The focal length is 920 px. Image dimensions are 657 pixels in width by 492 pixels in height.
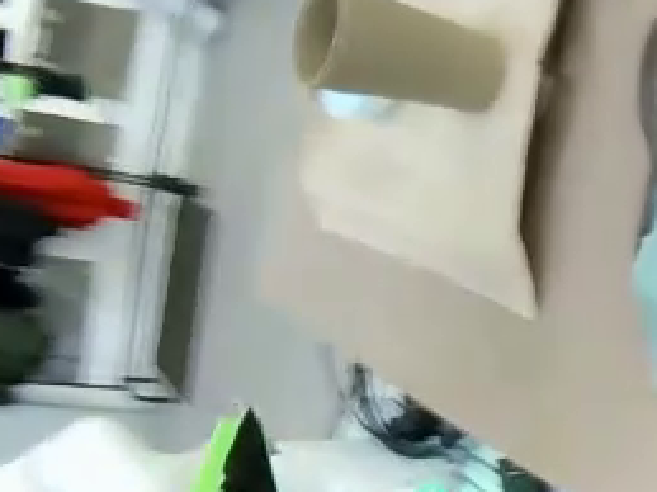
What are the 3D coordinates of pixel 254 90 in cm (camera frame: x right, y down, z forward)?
(-30.9, -62.7, 370.7)

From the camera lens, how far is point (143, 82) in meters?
4.349

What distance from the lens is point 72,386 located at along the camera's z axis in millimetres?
4403

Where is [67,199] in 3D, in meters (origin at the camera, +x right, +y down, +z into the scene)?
(-1.220, -0.205, 4.169)

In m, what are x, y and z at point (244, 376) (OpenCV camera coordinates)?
(-0.331, 0.502, 3.535)

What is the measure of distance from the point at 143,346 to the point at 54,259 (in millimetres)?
627

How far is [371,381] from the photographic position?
1.087m

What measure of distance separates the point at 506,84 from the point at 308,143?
381mm

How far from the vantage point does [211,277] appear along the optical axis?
3.947 metres

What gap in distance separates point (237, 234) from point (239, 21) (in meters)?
0.981

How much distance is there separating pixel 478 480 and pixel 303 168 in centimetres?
39.4

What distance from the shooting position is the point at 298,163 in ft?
3.429

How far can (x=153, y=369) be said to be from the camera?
15.124 ft

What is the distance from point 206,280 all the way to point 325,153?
3.082m

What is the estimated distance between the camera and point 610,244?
611 mm

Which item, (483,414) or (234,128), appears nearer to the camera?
(483,414)

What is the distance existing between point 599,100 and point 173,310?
3.905 m

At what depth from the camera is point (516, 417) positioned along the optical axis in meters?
0.686

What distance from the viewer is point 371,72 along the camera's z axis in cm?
67.7
